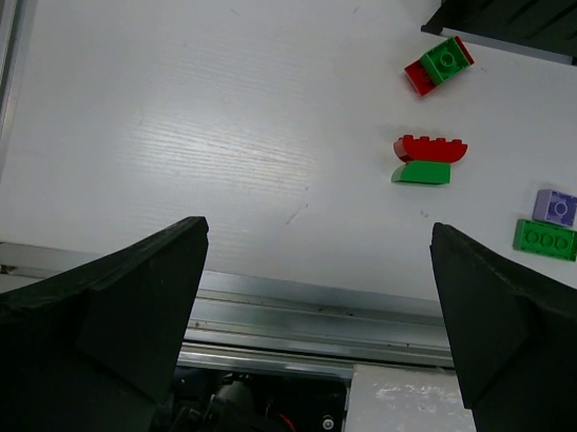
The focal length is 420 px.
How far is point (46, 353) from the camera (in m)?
0.068
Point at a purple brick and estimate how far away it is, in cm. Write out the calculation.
Position in the image: (555, 205)
Edges: (536, 203), (575, 212)
Apparent size = √((575 - 536)² + (212 - 203)²) = 40 px
Physical size ≈ 3.8 cm
Depth = focal length · physical size / apparent size = 420 · 3.8 / 40 = 39.9 cm
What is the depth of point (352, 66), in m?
0.406
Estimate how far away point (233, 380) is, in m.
0.365
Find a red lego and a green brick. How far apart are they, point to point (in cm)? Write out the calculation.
Red lego: at (409, 148), depth ≈ 37.8 cm
Green brick: at (536, 237), depth ≈ 41.3 cm
Difference in the image plane ≈ 16.0 cm
Depth difference = 41.3 - 37.8 = 3.5 cm
Distance = √(difference in the image plane² + depth difference²) = √(16.0² + 3.5²) = 16.4 cm
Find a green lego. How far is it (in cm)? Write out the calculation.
Position in the image: (419, 173)
Edges: (395, 170), (450, 174)
Apparent size = √((450 - 395)² + (174 - 170)²) = 55 px
Physical size ≈ 5.0 cm
Depth = focal length · physical size / apparent size = 420 · 5.0 / 55 = 38.2 cm
